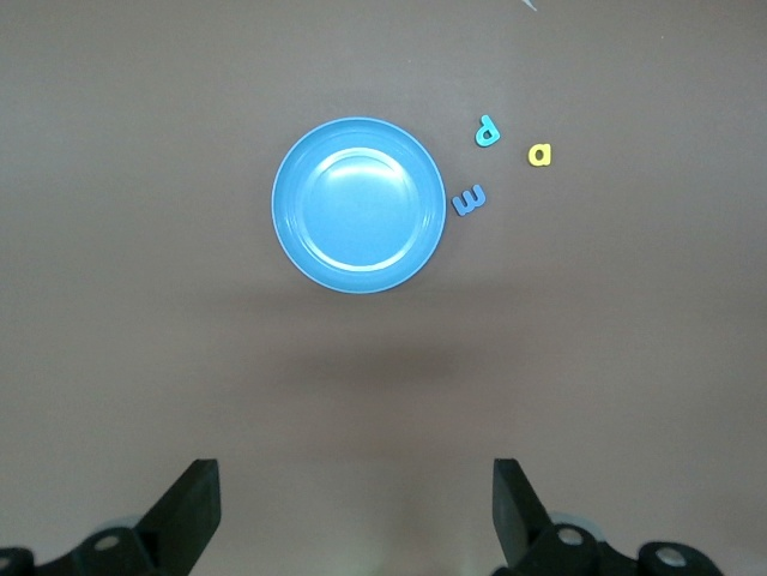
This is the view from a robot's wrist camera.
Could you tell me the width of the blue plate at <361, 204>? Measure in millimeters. 200
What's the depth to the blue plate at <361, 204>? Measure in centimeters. 55
